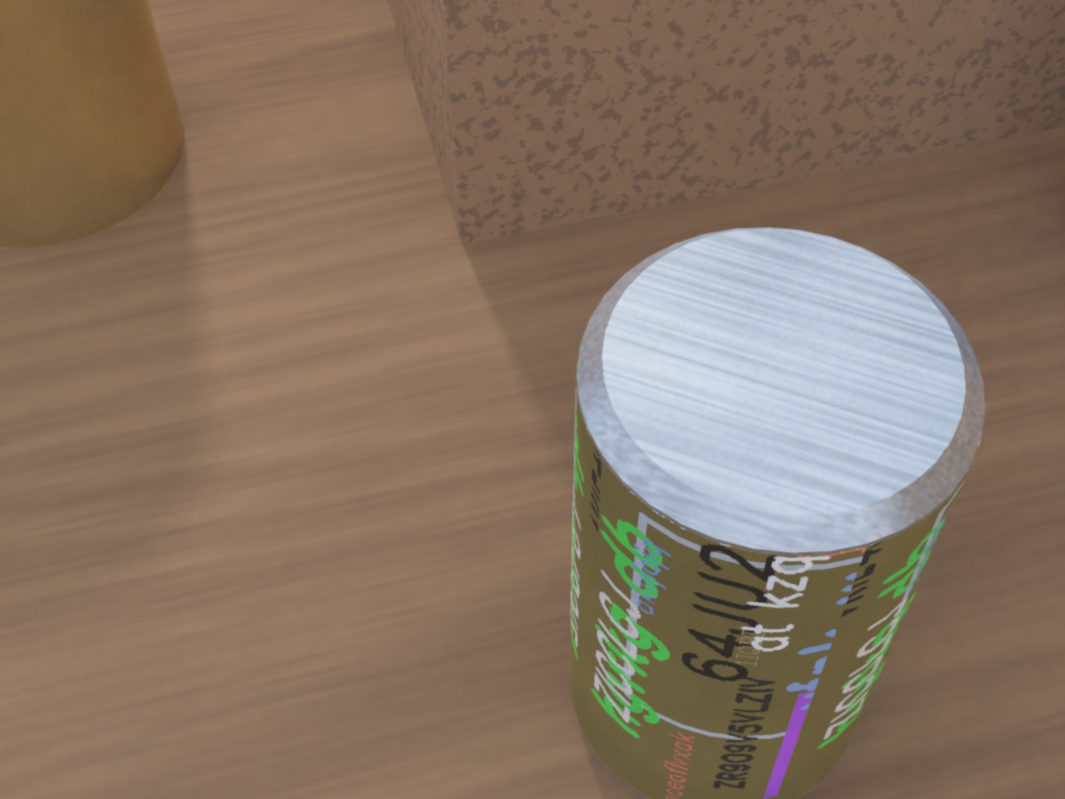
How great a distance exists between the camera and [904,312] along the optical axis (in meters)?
0.232

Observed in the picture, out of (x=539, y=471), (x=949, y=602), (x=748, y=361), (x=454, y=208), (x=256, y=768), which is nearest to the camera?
(x=748, y=361)

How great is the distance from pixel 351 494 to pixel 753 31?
6.30 inches

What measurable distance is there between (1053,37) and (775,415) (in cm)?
23.6

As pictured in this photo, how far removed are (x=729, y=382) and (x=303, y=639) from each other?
0.151m

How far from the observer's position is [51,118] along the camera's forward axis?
374 millimetres

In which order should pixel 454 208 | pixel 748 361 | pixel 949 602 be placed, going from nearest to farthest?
1. pixel 748 361
2. pixel 949 602
3. pixel 454 208

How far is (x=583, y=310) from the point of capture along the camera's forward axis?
0.392 m

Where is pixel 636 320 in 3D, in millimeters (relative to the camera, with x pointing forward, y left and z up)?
(232, -17, 13)

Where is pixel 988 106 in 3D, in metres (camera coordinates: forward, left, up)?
(0.417, -0.135, 0.086)

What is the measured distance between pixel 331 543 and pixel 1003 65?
23.3 centimetres

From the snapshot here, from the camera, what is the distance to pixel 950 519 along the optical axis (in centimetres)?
35.1

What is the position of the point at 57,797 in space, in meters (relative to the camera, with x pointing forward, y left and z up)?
(0.311, 0.105, -0.088)

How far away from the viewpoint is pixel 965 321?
0.388 m

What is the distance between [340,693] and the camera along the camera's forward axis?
1.066ft

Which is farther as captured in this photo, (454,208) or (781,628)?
(454,208)

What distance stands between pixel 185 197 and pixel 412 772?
193 millimetres

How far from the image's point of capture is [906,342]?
0.750 feet

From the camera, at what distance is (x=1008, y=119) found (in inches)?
16.67

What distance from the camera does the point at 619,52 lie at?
364mm

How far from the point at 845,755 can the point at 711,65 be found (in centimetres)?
18.1

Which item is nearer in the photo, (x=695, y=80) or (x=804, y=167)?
(x=695, y=80)

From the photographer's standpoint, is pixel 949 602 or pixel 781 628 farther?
pixel 949 602
